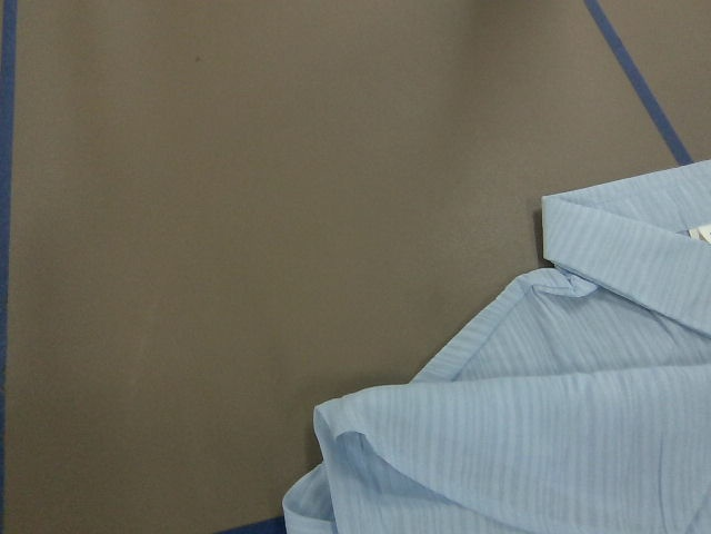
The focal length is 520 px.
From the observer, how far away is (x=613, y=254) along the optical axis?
0.925 ft

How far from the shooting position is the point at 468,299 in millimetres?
275

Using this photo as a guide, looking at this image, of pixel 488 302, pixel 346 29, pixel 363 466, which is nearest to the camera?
pixel 363 466

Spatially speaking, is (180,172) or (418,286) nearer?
(418,286)

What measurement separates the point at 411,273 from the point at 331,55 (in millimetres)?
163

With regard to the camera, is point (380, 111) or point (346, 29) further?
point (346, 29)

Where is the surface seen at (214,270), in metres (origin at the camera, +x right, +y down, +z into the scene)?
(-0.076, 0.000, 0.277)

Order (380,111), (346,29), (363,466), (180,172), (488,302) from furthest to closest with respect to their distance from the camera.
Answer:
1. (346,29)
2. (380,111)
3. (180,172)
4. (488,302)
5. (363,466)

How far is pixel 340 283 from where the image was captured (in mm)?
277

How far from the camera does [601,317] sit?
0.269m

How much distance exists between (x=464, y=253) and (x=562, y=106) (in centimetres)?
12.6

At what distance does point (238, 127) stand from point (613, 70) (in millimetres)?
249

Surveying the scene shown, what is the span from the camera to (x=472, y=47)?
348 mm

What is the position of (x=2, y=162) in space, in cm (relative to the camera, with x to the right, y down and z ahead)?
(-20.8, -6.3, 30.3)

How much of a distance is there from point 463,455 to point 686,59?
0.308m

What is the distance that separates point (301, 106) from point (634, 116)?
0.211 meters

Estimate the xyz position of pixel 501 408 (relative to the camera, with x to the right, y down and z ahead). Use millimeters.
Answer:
(67, 64, 240)

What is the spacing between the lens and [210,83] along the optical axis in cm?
33.0

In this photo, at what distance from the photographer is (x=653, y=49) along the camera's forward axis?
351 millimetres

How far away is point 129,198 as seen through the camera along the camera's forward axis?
29.5 centimetres

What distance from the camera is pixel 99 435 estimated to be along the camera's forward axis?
0.243 meters

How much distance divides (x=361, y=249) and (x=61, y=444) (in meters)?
0.174

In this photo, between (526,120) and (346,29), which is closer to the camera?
(526,120)
